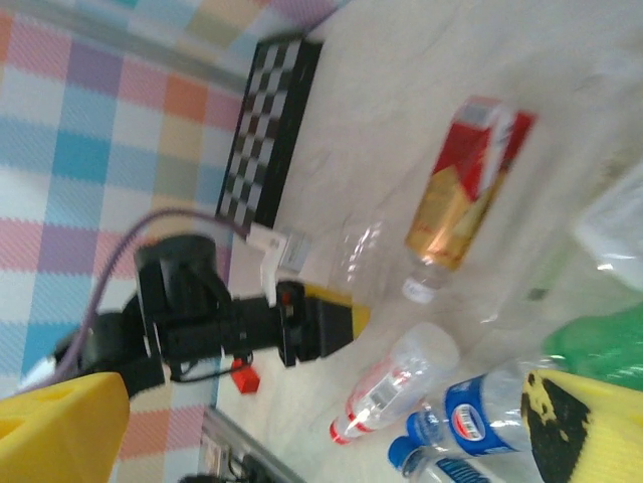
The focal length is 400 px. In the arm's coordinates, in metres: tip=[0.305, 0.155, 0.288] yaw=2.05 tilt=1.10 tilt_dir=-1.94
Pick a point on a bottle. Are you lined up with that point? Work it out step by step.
Bottle: pixel (425, 356)
Where the gripper would land if lowered straight down: (631, 367)
Offset right in the picture ≈ -0.147 m
Offset up in the picture ≈ 0.006 m
Picture right, in the arm's axes = (cos(yaw), sin(yaw)) = (cos(2.05), sin(2.05)) = (-0.461, 0.887)
Picture up, in the arm's axes = (-sin(yaw), cos(yaw)) = (-0.887, -0.461)
Move = offset right * picture right + offset up * picture up = -0.147 * (-0.461, 0.887) + 0.006 * (-0.887, -0.461) = (0.062, -0.133) m
Target = tip + move = (0.305, 0.155) + (0.062, -0.133) = (0.367, 0.022) m
Distance to move = sqrt(0.062^2 + (-0.133)^2) = 0.147 m
Lined up (within 0.02 m)? 0.147 >= 0.02, so no
